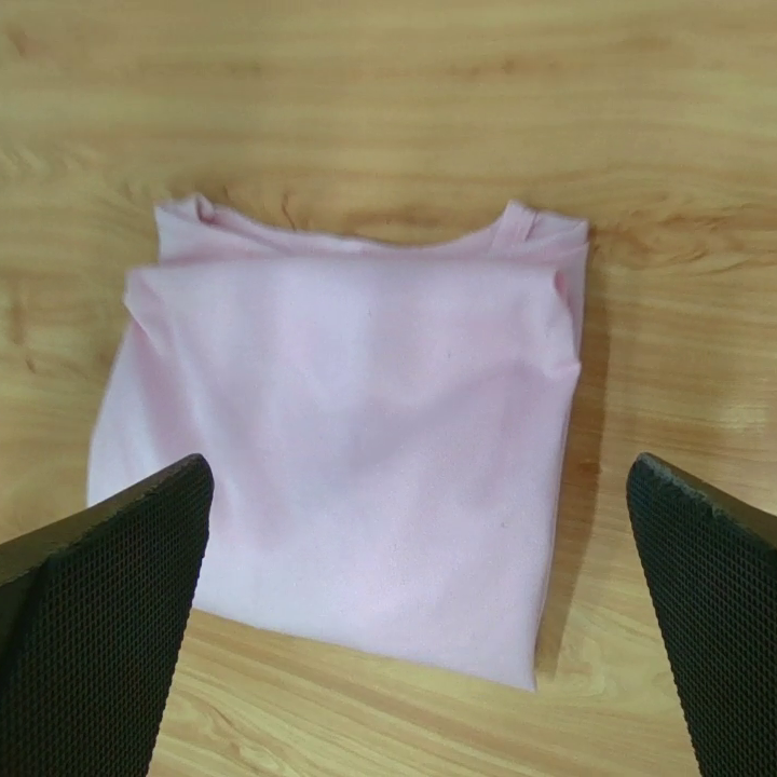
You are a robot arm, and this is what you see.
Query: Measured only along the gripper's pointing direction, how far away from the fingertips is the pink cloth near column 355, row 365?
Result: 5.3 inches
Query: sideways move needed to align with the pink cloth?
Result: left by 1.3 inches
